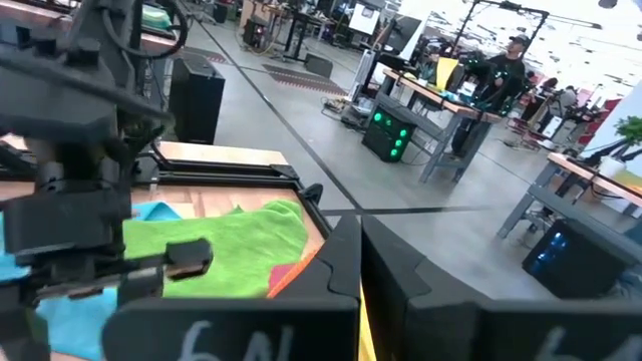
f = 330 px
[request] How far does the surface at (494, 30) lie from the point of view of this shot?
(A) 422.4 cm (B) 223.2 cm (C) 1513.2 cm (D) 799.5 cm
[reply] A
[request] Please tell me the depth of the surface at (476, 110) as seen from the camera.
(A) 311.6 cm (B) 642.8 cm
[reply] A
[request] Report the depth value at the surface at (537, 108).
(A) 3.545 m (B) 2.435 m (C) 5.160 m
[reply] C
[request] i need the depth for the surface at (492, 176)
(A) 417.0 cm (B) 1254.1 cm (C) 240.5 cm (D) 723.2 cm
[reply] A
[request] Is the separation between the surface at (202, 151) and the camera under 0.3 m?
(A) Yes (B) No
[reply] B
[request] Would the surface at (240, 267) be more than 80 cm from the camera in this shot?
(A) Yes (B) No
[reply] B
